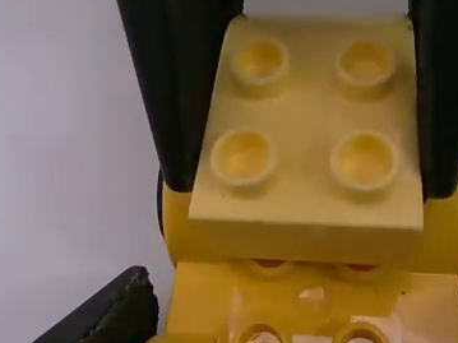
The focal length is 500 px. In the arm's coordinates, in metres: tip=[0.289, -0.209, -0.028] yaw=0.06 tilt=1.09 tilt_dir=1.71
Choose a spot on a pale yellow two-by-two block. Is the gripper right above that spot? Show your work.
Pale yellow two-by-two block: pixel (305, 105)
Where the gripper would land: (304, 296)
Offset right in the image ≈ 0.005 m
Offset up in the image ≈ 0.020 m
Image right, in the arm's axes = (cos(yaw), sin(yaw)) = (cos(0.06), sin(0.06)) = (0.998, 0.060)
Image up, in the arm's axes = (-sin(yaw), cos(yaw)) = (-0.060, 0.998)
Move = offset right · image right + offset up · image up = 0.005 · (0.998, 0.060) + 0.020 · (-0.060, 0.998) = (0.004, 0.020) m
Goal = tip + move = (0.289, -0.209) + (0.004, 0.020) = (0.293, -0.189) m
Distance to move = √(0.004² + 0.020²) = 0.02040 m
Lined up (within 0.02 m)? 0.02040 ≥ 0.02, so no
